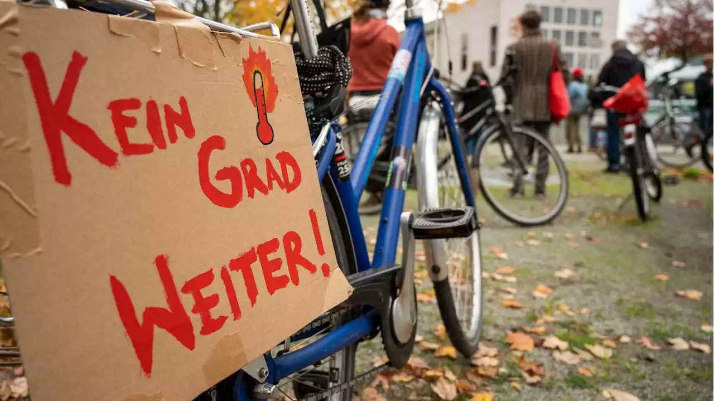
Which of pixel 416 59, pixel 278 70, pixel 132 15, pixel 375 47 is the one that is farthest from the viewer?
pixel 375 47

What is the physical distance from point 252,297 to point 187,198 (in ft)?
0.68

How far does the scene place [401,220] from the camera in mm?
1536

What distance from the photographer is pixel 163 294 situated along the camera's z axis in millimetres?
717

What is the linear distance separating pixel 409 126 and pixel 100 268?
1287 mm

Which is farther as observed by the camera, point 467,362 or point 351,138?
point 351,138

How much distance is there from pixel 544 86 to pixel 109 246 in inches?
195

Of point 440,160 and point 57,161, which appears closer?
point 57,161

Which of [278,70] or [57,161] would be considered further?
[278,70]

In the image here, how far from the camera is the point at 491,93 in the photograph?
4.62 metres

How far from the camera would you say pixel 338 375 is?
1412 mm

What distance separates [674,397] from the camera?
188 centimetres

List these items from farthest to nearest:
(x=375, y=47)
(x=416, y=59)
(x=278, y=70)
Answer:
(x=375, y=47) → (x=416, y=59) → (x=278, y=70)

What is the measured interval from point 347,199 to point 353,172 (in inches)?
6.6

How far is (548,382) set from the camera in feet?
6.55

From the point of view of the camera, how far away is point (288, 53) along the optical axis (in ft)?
3.12

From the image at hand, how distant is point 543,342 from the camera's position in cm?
231

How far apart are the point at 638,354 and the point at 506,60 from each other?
343cm

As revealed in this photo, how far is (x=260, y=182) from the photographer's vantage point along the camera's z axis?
2.88 feet

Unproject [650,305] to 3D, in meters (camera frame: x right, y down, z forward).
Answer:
(1.55, 0.56, 2.70)

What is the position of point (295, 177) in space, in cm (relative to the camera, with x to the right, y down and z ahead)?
(-11, -4, 96)

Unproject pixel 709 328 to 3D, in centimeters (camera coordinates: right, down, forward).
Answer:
(170, 62, 245)

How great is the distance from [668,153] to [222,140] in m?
9.84
